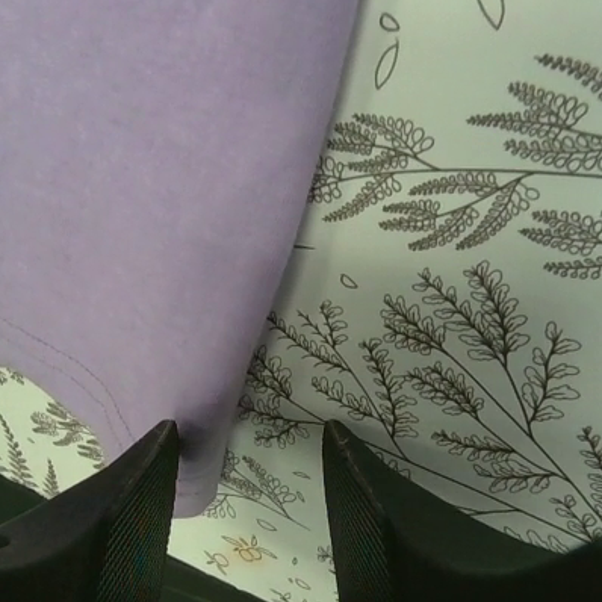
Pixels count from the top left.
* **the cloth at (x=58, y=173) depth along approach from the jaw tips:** 5 cm
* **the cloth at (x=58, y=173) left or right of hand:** left
